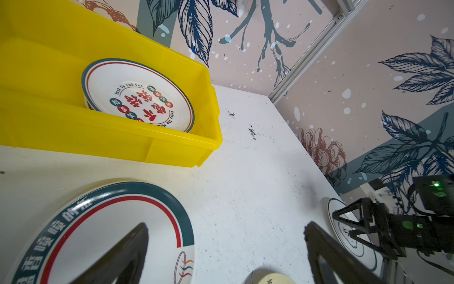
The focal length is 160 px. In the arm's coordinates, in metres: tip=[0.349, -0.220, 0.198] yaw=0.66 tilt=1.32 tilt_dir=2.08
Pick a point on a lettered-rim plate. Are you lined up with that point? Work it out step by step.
Lettered-rim plate: at (103, 221)
Where the gripper would land if lowered straight down: (150, 279)
Gap right in the image: about -0.077 m
Gap up in the image: about 0.049 m
Image right, in the arm's axes = (cos(yaw), sin(yaw)) = (cos(0.66), sin(0.66)) = (0.790, 0.613)
Image up, in the arm's axes = (-sin(yaw), cos(yaw)) = (-0.613, 0.790)
Move = gap right * image right + gap up * image up = -0.077 * (0.790, 0.613) + 0.049 * (-0.613, 0.790) = (-0.091, -0.008) m
New position = tip + move = (0.349, -0.220) + (-0.091, -0.008) = (0.258, -0.228) m
Distance to move = sqrt((-0.091)^2 + (-0.008)^2) = 0.091 m
Lined up (within 0.02 m)? 0.091 >= 0.02, so no
